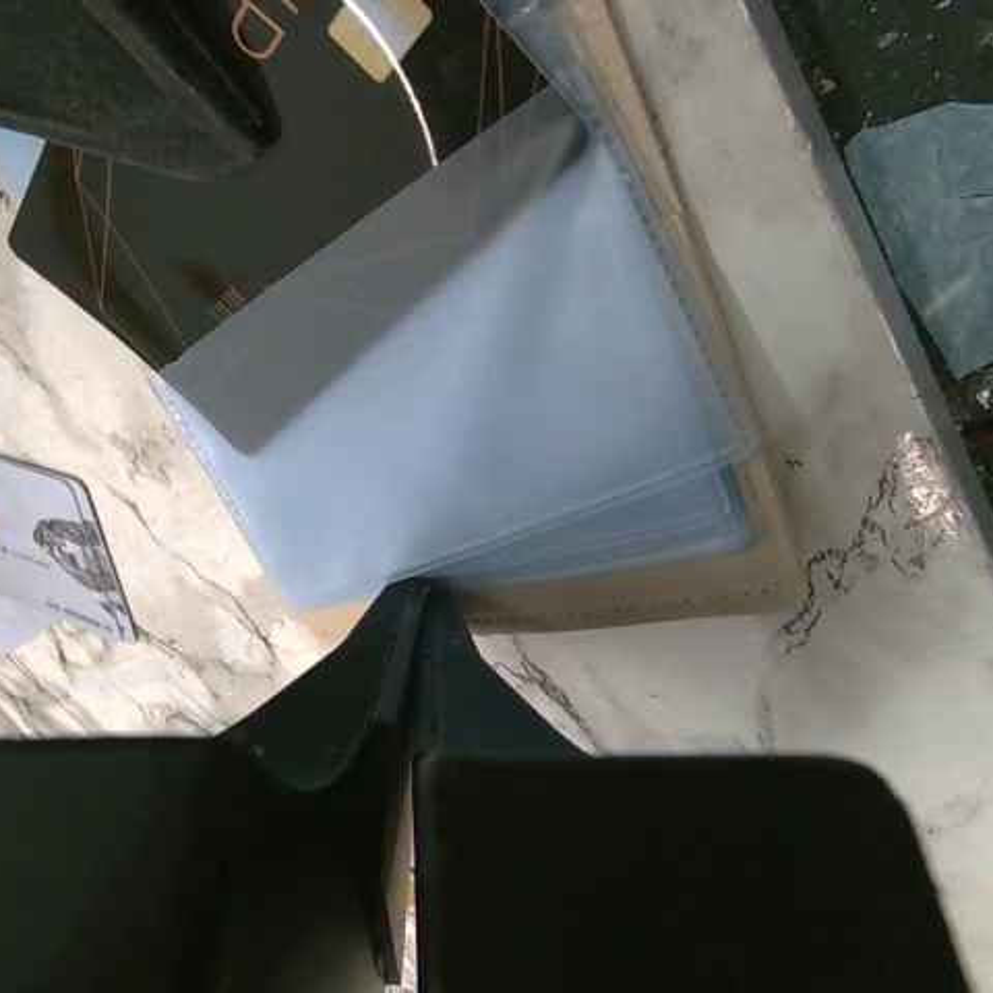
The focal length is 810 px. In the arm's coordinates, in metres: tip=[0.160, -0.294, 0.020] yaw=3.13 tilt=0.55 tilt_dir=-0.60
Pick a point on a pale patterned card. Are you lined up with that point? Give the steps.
Pale patterned card: at (3, 549)
Where the gripper would land: (441, 580)
Gap right in the image: about -0.137 m
Gap up in the image: about -0.036 m (as if seen from straight overhead; perspective puts the point's pixel above the landing spot)
Image right, in the arm's axes = (cos(yaw), sin(yaw)) = (cos(3.13), sin(3.13)) = (-1.000, 0.012)
Image up, in the arm's axes = (-sin(yaw), cos(yaw)) = (-0.012, -1.000)
Move = gap right * image right + gap up * image up = -0.137 * (-1.000, 0.012) + (-0.036) * (-0.012, -1.000) = (0.137, 0.034) m
New position = tip + move = (0.160, -0.294) + (0.137, 0.034) = (0.297, -0.260) m
Length of the move = sqrt(0.137^2 + 0.034^2) = 0.141 m
Lined up (within 0.02 m)? 0.141 >= 0.02, so no
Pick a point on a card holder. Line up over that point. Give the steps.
Card holder: at (716, 590)
Where the gripper would land: (441, 580)
Gap right in the image: about 0.050 m
Gap up in the image: about 0.017 m
Image right, in the arm's axes = (cos(yaw), sin(yaw)) = (cos(3.13), sin(3.13)) = (-1.000, 0.012)
Image up, in the arm's axes = (-sin(yaw), cos(yaw)) = (-0.012, -1.000)
Move = gap right * image right + gap up * image up = 0.050 * (-1.000, 0.012) + 0.017 * (-0.012, -1.000) = (-0.050, -0.016) m
New position = tip + move = (0.160, -0.294) + (-0.050, -0.016) = (0.110, -0.310) m
Length of the move = sqrt((-0.050)^2 + (-0.016)^2) = 0.052 m
Lined up already (within 0.02 m)? 0.052 >= 0.02, so no
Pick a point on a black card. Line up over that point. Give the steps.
Black card: at (178, 228)
Where the gripper would land: (441, 580)
Gap right in the image: about -0.040 m
Gap up in the image: about 0.065 m
Image right, in the arm's axes = (cos(yaw), sin(yaw)) = (cos(3.13), sin(3.13)) = (-1.000, 0.012)
Image up, in the arm's axes = (-sin(yaw), cos(yaw)) = (-0.012, -1.000)
Move = gap right * image right + gap up * image up = -0.040 * (-1.000, 0.012) + 0.065 * (-0.012, -1.000) = (0.039, -0.065) m
New position = tip + move = (0.160, -0.294) + (0.039, -0.065) = (0.199, -0.359) m
Length of the move = sqrt(0.039^2 + (-0.065)^2) = 0.076 m
Lined up already (within 0.02 m)? 0.076 >= 0.02, so no
